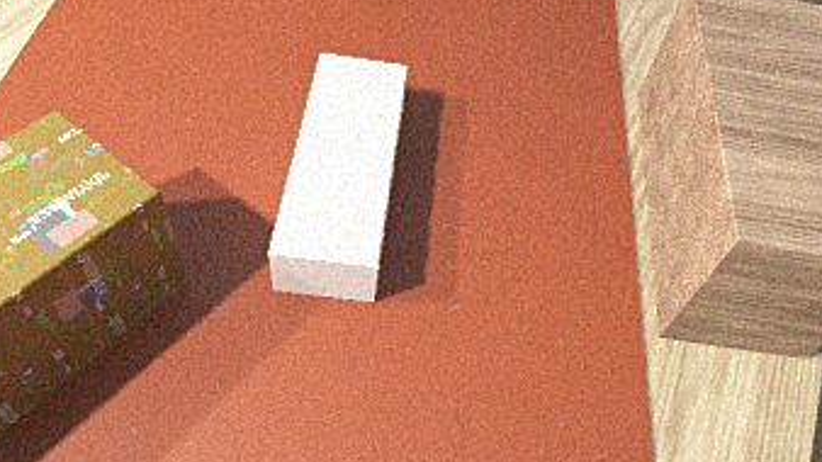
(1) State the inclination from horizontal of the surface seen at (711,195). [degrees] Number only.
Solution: 90
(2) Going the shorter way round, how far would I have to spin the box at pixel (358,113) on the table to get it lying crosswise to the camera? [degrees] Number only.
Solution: 84
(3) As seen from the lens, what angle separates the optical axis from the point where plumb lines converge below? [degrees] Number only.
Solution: 34
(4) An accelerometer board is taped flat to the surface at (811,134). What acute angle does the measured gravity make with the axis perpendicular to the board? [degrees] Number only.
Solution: 0
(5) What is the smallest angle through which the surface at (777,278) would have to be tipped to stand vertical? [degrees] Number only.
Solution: 0
